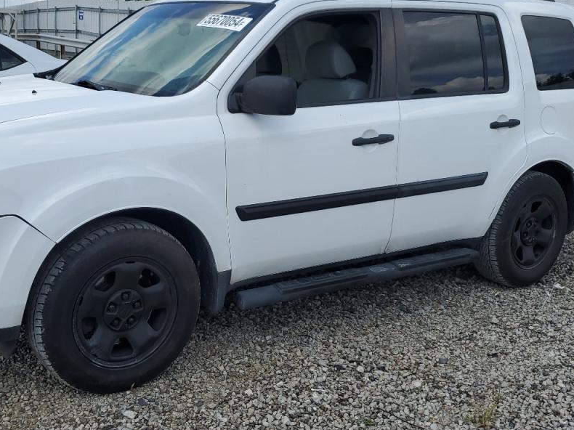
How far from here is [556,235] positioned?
5099 millimetres

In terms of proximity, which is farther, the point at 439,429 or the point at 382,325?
the point at 382,325

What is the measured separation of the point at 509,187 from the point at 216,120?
2.16m

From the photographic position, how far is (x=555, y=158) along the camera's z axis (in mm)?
4863

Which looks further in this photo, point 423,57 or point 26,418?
point 423,57

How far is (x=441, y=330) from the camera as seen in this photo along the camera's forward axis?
4.31 meters

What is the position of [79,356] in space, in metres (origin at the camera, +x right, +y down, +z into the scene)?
(-0.89, 0.61, 3.09)

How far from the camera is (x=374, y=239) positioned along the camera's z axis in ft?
13.4

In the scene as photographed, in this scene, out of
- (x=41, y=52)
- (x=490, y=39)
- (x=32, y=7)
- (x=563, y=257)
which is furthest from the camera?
(x=32, y=7)

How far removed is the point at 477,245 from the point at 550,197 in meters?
0.66

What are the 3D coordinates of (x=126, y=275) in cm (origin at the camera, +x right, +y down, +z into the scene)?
(-70, 26, 314)

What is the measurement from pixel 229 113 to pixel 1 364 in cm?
166

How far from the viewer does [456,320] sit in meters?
4.46

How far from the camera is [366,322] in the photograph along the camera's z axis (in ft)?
14.2

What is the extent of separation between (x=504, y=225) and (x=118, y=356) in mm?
2656

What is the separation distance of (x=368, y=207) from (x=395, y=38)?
3.10ft

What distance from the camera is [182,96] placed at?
335cm

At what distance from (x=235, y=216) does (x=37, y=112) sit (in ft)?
3.36

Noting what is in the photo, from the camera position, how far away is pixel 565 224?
16.9 feet

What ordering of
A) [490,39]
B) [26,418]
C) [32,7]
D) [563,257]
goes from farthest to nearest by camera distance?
1. [32,7]
2. [563,257]
3. [490,39]
4. [26,418]

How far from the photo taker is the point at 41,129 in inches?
116

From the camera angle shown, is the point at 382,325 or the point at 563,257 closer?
the point at 382,325

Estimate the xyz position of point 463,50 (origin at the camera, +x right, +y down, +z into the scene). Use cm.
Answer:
(103, -97, 441)
